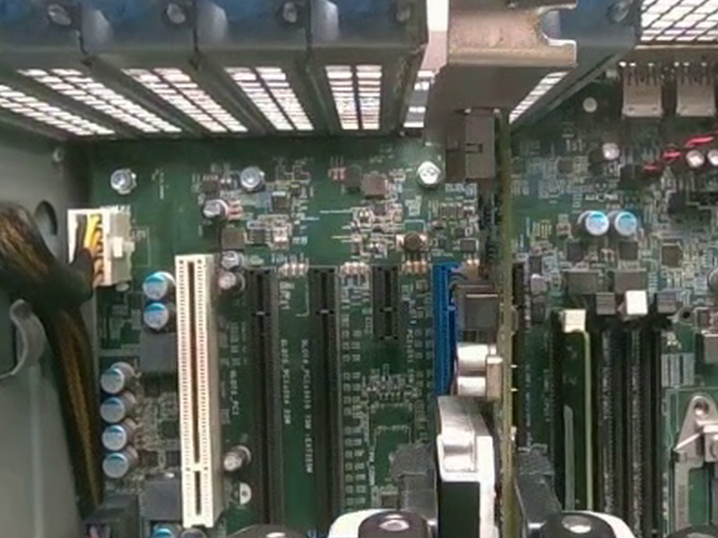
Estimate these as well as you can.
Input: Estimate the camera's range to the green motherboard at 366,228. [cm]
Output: Roughly 24.0 centimetres
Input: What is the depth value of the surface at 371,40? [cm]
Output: Roughly 13.1 centimetres
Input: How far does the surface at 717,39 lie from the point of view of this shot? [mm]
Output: Roughly 195 millimetres
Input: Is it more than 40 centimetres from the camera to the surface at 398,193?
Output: No
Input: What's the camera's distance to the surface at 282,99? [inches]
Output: Roughly 7.1 inches
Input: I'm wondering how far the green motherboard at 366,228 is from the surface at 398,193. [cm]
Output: Roughly 1.6 centimetres
